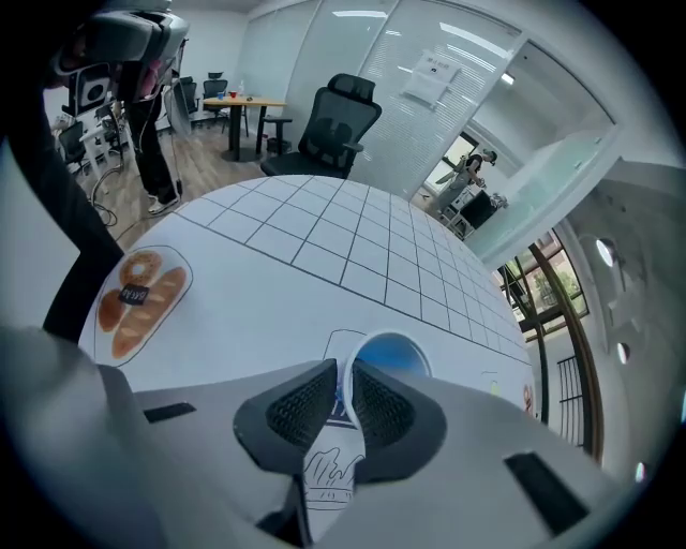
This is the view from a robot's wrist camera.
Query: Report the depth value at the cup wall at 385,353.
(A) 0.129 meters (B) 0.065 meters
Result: A
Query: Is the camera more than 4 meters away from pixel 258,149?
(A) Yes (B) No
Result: B
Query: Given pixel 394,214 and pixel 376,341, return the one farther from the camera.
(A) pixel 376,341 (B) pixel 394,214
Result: B
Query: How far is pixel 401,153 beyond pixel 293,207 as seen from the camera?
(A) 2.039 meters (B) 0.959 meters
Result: B
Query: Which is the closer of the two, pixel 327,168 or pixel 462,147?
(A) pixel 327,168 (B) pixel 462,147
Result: A
